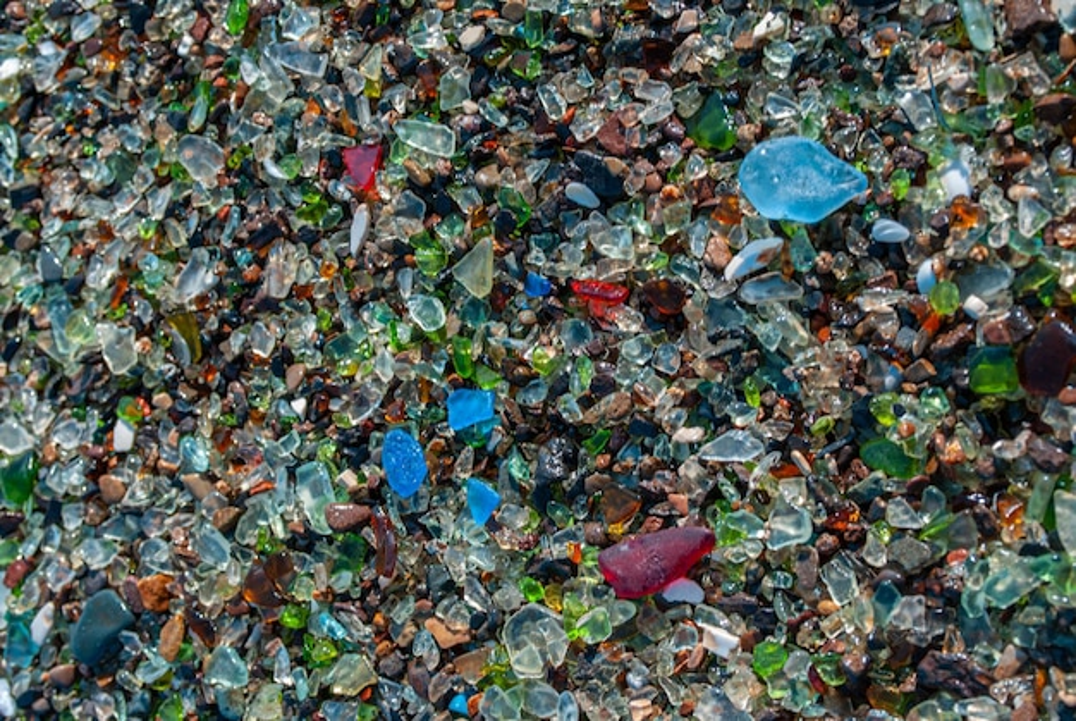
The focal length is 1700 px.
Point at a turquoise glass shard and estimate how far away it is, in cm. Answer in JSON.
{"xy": [798, 179], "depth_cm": 31.8}
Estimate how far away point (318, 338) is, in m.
0.35
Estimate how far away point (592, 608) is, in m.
0.32
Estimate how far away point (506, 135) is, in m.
0.34
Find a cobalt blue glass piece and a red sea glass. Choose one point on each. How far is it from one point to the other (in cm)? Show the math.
Cobalt blue glass piece: pixel (403, 462), depth ≈ 33.4 cm
Red sea glass: pixel (654, 560), depth ≈ 31.6 cm
Offset in the image plane ≈ 5.1 cm
Depth offset = 33.4 - 31.6 = 1.8 cm
Straight-line distance = sqrt(offset in the image plane^2 + depth offset^2) = sqrt(5.1^2 + 1.8^2) = 5.4 cm
